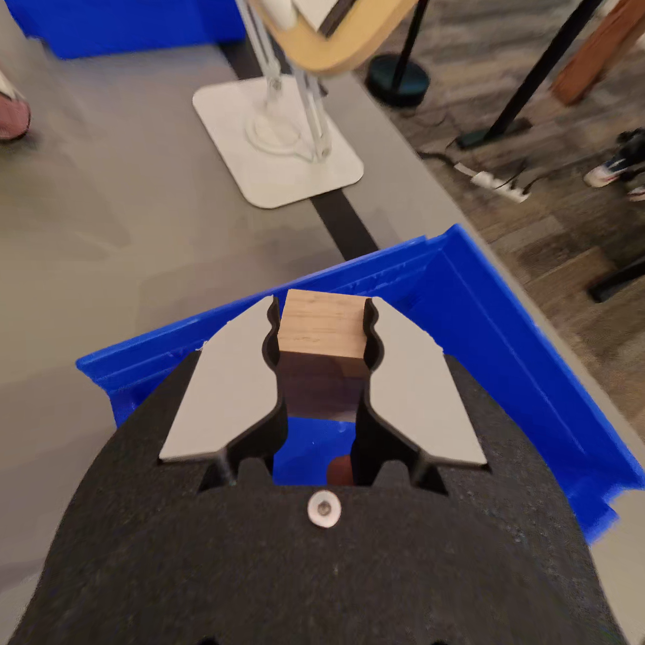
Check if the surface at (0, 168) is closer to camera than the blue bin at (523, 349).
no
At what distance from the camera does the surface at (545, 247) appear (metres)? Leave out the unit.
1.354
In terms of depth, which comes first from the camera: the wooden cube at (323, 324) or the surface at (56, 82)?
wooden cube at (323, 324)
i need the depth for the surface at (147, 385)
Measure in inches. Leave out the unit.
8.0
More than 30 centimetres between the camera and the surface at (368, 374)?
no
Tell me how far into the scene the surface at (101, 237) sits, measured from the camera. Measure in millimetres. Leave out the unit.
287
